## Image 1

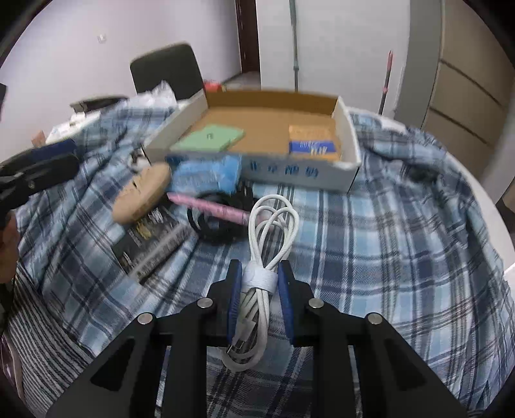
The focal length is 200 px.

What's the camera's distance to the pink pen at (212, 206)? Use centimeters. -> The pink pen at (212, 206) sits about 14.1 centimetres away.
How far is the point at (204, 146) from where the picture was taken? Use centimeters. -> It's roughly 24.2 centimetres from the lens.
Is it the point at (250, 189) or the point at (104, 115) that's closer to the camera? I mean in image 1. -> the point at (250, 189)
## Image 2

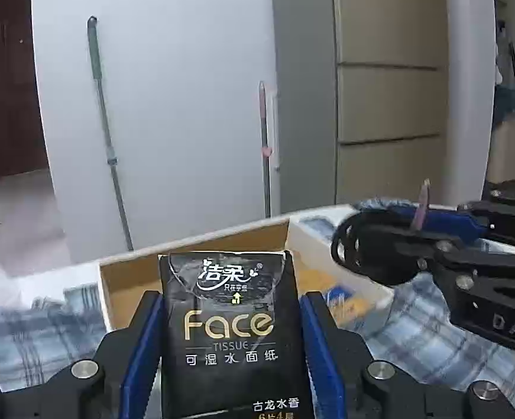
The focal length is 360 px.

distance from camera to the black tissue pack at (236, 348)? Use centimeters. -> Estimated at 10.5 centimetres.
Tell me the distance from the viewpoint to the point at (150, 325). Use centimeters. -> 9.4 centimetres from the camera.
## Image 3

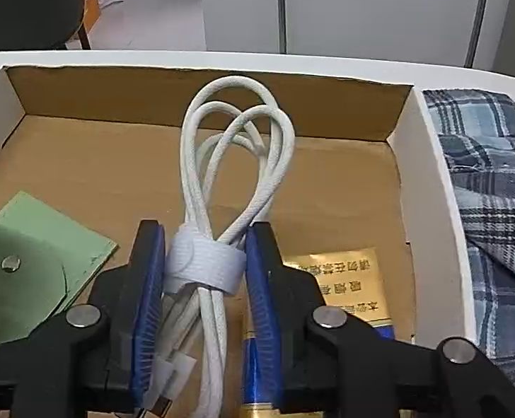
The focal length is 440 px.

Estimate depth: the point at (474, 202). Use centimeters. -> Estimated at 19.2 centimetres.
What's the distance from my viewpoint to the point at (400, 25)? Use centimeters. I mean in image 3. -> The camera is 116.2 centimetres from the point at (400, 25).
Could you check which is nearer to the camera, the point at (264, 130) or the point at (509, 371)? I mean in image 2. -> The point at (509, 371), it seems.
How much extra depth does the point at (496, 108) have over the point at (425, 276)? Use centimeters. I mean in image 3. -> Around 9.0 centimetres, I think.
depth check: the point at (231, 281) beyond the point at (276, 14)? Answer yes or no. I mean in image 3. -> No.
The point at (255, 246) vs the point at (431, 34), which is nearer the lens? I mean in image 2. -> Going with the point at (255, 246).
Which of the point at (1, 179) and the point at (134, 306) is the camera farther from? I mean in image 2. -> That's the point at (1, 179).
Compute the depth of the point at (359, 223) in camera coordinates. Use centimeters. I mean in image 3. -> Somewhere near 20.3 centimetres.
